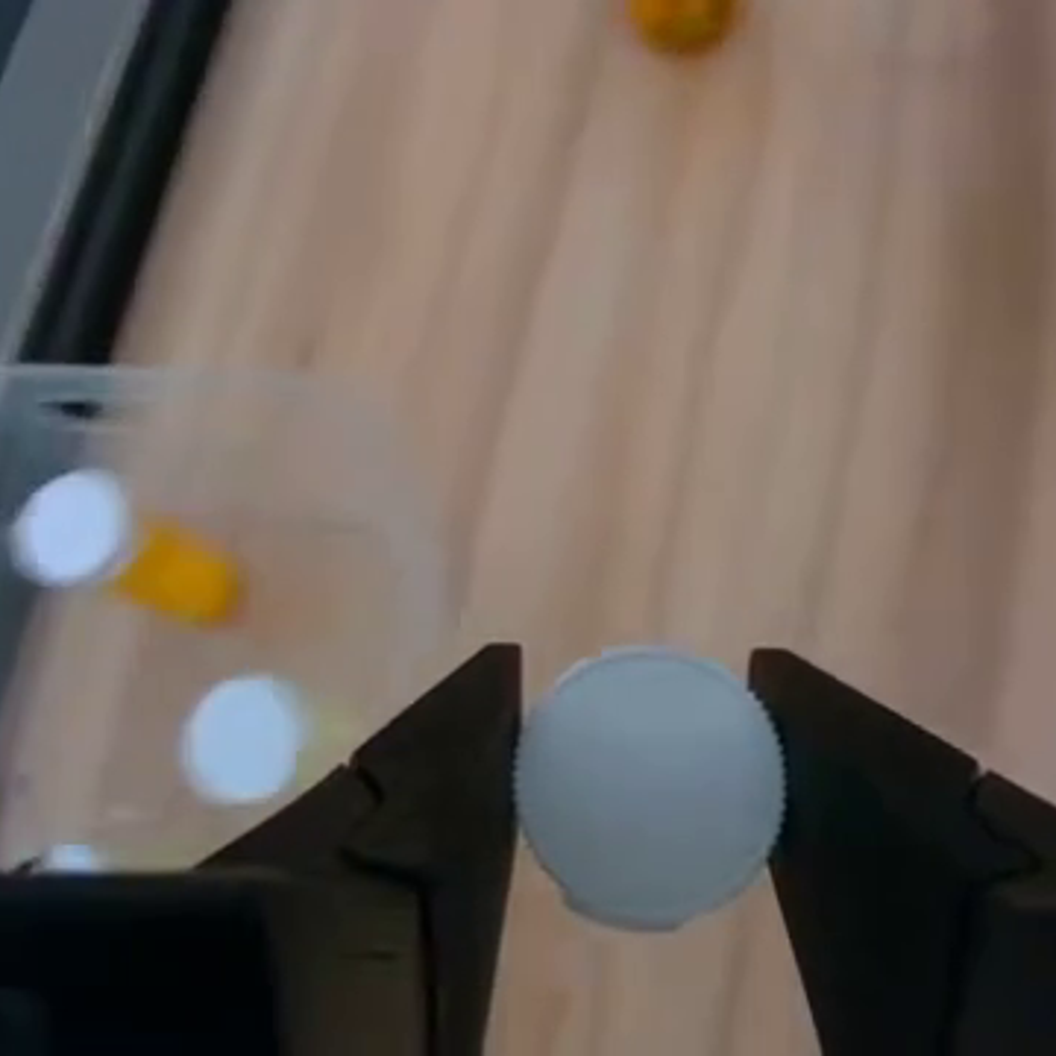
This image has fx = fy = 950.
The estimated depth of the white cap at <649, 752> from the camera is 8.8cm.
From the image, the width of the white cap at <649, 752> is estimated at 2.5cm.
